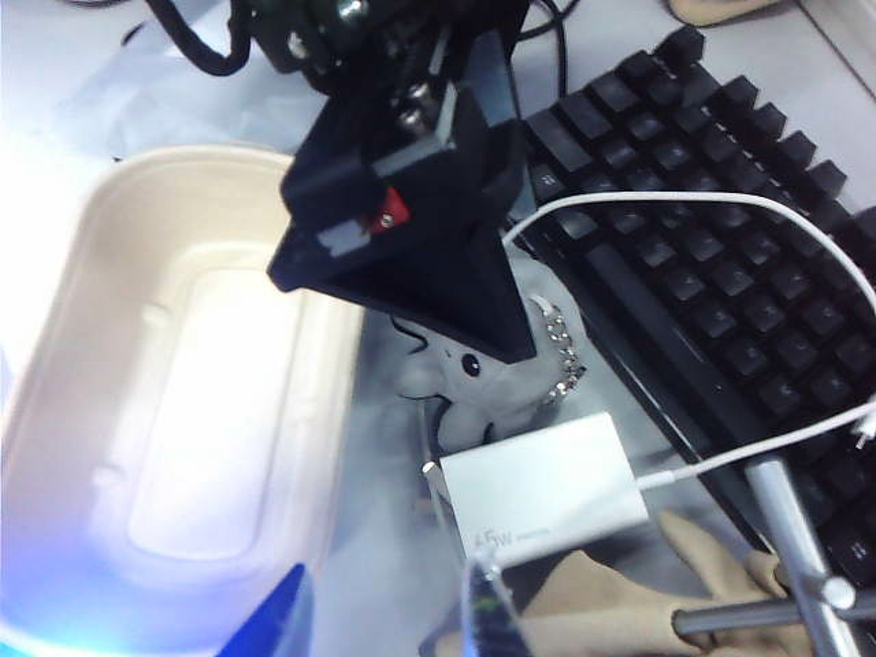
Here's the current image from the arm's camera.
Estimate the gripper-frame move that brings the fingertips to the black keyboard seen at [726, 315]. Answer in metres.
right by 0.122 / down by 0.050 / forward by 0.163
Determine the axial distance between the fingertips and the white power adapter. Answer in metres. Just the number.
0.098
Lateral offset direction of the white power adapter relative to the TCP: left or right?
right
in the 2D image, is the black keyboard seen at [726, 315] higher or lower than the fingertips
higher
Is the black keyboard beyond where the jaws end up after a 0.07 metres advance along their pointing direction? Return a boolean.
true
